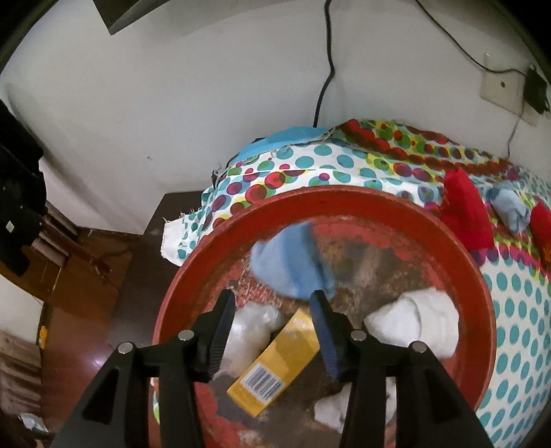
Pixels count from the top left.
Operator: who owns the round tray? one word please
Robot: unknown
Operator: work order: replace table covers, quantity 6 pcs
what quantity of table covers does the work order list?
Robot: the work order lists 6 pcs.
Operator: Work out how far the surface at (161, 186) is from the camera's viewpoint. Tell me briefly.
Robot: Its depth is about 59.1 centimeters.
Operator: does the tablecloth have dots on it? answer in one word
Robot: yes
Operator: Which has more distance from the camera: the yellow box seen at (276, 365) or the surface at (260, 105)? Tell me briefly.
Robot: Farther: the surface at (260, 105)
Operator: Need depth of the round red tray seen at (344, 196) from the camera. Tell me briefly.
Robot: Estimated at 21.2 centimeters.
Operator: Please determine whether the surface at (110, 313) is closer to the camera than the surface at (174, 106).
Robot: no
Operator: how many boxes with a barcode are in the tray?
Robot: just one
